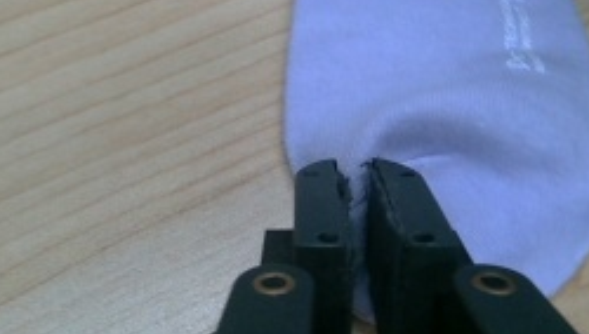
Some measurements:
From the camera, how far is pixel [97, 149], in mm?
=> 125 mm
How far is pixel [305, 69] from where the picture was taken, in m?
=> 0.122 m
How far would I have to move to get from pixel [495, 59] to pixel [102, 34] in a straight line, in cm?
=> 10.3 cm
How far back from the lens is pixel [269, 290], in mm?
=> 70 mm
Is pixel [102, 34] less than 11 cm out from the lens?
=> nope
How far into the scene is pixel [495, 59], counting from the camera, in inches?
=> 4.9 in
